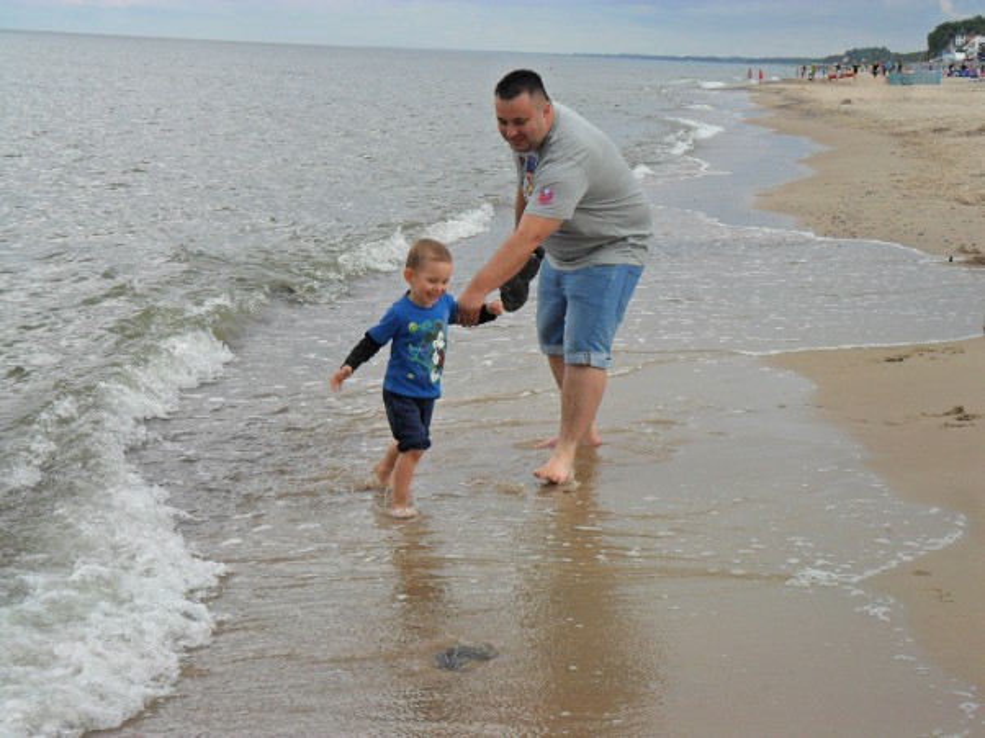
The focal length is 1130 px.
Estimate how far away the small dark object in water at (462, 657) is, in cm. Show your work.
Edges: (435, 663), (496, 649)
Real size ≈ 19.4 cm
Size in pixels = √((496 - 435)² + (663 - 649)²) = 63 px
Depth = focal length × real size / size in pixels = 1130 × 19.4 / 63 = 348.0 cm
